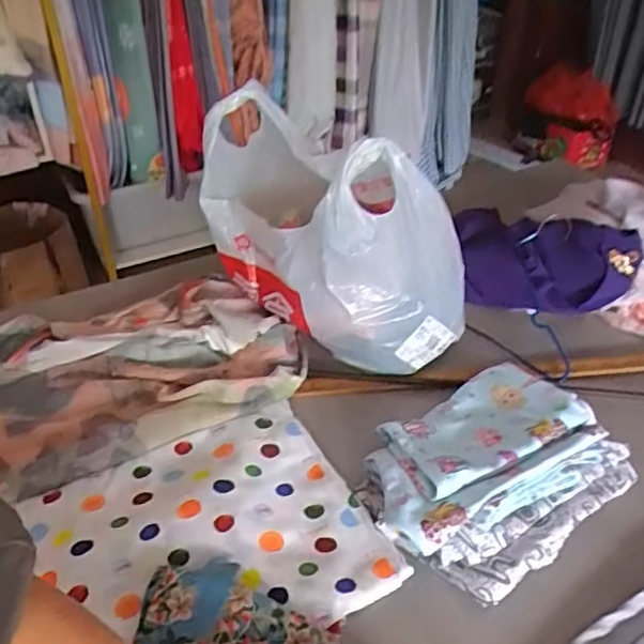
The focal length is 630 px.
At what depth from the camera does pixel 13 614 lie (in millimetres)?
308

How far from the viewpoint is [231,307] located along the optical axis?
77.7cm

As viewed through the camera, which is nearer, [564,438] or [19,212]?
[564,438]

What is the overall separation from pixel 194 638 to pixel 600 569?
360 mm

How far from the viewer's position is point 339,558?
56.1 centimetres

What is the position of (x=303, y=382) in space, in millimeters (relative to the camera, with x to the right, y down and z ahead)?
(-22, 71, 735)

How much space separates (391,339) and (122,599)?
376mm

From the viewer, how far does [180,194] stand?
6.719ft

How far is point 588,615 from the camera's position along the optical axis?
1.722 ft

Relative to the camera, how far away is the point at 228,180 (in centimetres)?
77.2

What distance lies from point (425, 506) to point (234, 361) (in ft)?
0.961

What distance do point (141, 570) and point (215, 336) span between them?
302mm

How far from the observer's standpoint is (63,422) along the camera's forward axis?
27.35 inches

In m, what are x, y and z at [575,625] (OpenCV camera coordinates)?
(0.210, 0.251, 0.518)

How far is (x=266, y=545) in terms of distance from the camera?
56.9cm

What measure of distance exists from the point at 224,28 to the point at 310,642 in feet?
5.674

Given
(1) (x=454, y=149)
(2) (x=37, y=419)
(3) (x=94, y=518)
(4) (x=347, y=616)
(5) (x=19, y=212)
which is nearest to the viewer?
(4) (x=347, y=616)

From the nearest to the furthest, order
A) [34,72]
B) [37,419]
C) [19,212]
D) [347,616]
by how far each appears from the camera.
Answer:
[347,616], [37,419], [34,72], [19,212]

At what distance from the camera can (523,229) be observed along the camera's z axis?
897mm

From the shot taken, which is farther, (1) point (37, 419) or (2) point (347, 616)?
(1) point (37, 419)

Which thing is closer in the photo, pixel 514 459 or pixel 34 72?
pixel 514 459

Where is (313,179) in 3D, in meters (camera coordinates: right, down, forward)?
(-0.010, -0.179, 0.786)

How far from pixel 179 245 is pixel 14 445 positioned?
5.090 ft
